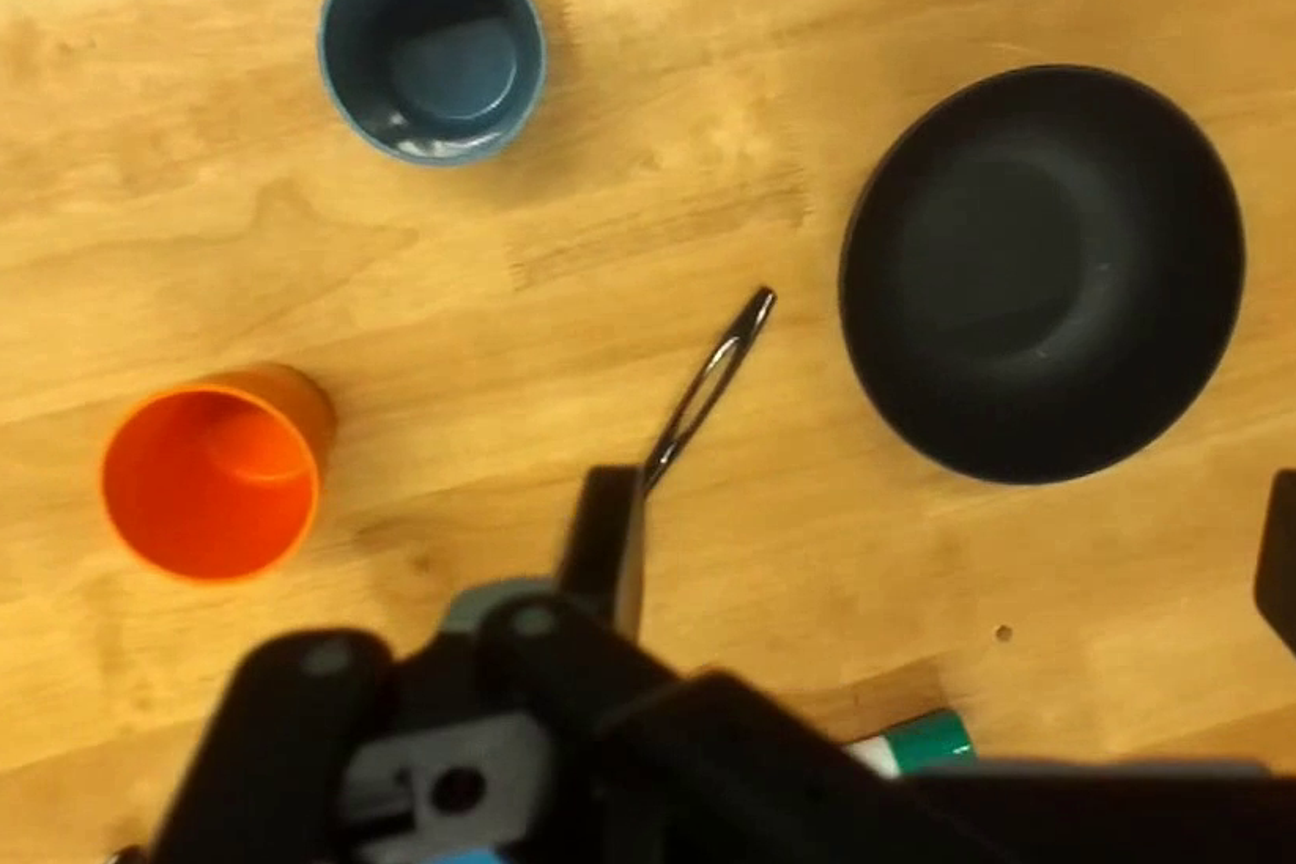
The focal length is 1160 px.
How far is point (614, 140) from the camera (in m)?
0.49
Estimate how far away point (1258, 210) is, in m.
0.54
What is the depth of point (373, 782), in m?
0.10
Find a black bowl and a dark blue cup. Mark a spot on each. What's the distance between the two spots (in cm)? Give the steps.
Black bowl: at (1046, 244), depth ≈ 52.2 cm
Dark blue cup: at (430, 43), depth ≈ 47.1 cm
Gap in the image plane ≈ 27.5 cm
Depth gap = 52.2 − 47.1 = 5.1 cm
Straight-line distance = √(gap in the image plane² + depth gap²) = √(27.5² + 5.1²) = 28.0 cm
